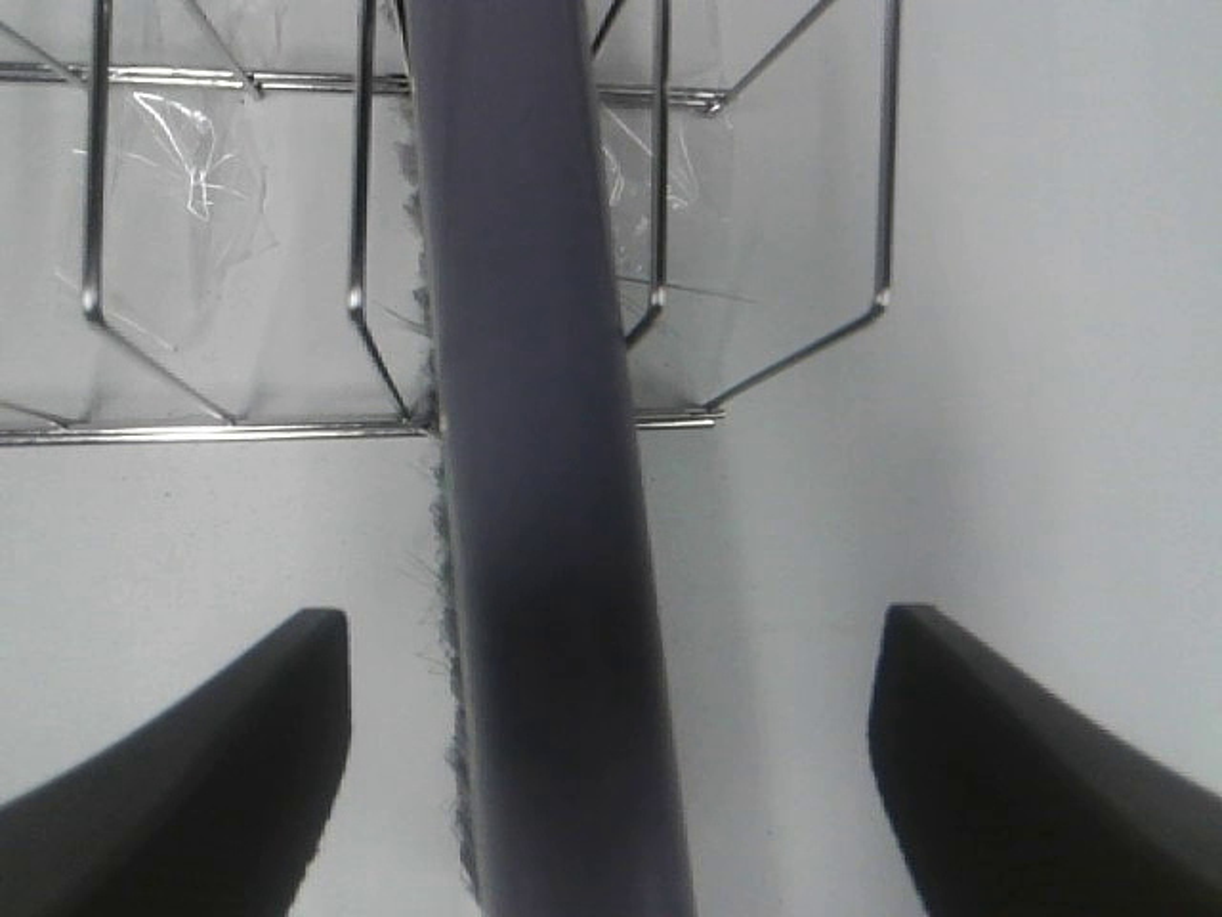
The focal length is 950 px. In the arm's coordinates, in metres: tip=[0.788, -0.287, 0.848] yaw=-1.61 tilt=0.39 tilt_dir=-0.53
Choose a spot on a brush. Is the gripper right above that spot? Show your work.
Brush: pixel (545, 575)
Going straight down, the gripper lands at: (588, 641)
Gap right in the picture: about -0.006 m
Gap up in the picture: about 0.009 m
Picture right, in the arm's axes = (cos(yaw), sin(yaw)) = (cos(-1.61), sin(-1.61)) = (-0.039, -0.999)
Picture up, in the arm's axes = (-sin(yaw), cos(yaw)) = (0.999, -0.039)
Move = gap right * picture right + gap up * picture up = -0.006 * (-0.039, -0.999) + 0.009 * (0.999, -0.039) = (0.009, 0.006) m
Target = tip + move = (0.788, -0.287) + (0.009, 0.006) = (0.797, -0.281) m
Distance to move = sqrt(0.009^2 + 0.006^2) = 0.011 m
Lined up (within 0.02 m)? 0.011 < 0.02, so yes
